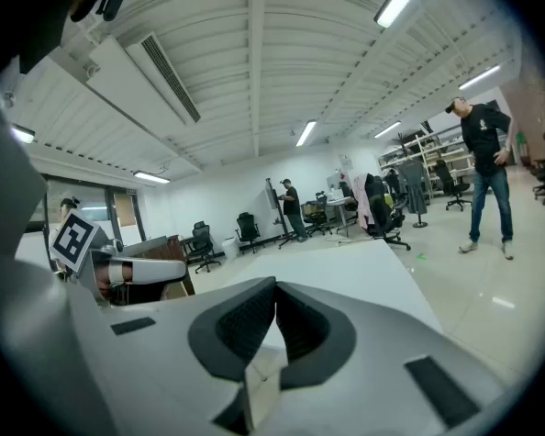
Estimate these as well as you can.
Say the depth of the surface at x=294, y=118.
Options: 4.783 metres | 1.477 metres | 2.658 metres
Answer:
2.658 metres
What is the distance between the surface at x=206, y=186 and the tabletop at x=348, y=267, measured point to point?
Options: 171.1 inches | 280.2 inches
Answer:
171.1 inches
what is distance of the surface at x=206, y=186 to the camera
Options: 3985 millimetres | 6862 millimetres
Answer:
3985 millimetres
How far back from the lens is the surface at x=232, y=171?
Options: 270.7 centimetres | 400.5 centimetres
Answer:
400.5 centimetres
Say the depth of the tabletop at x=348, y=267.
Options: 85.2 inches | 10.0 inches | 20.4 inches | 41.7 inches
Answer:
20.4 inches
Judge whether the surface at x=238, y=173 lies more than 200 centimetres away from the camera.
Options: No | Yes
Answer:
Yes
